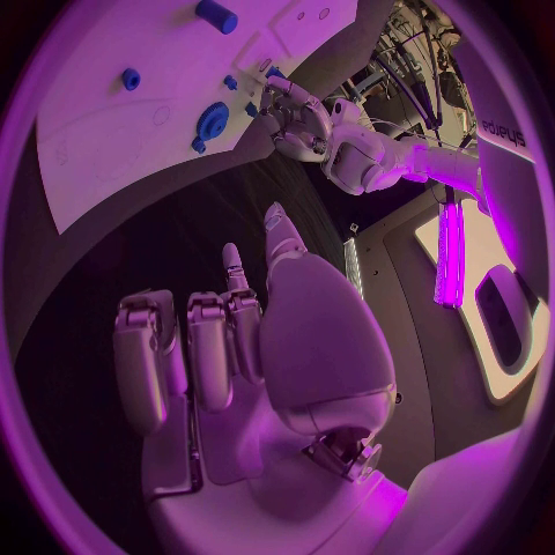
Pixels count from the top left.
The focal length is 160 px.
Checking: how far is point (156, 133) from my camera right now? Answer: 13 cm
Who's closer to the camera, point (398, 239) or point (374, 227)? Answer: Point (398, 239)
How much more distant than point (143, 209) is point (386, 213)? Answer: 194 cm
Identify the one closer to the camera: point (148, 198) or point (396, 209). Answer: Point (148, 198)
Estimate the real-world distance between point (396, 209) and point (374, 227). Answer: 54 cm
Can you measure point (143, 209) to point (386, 213)? Answer: 303 cm
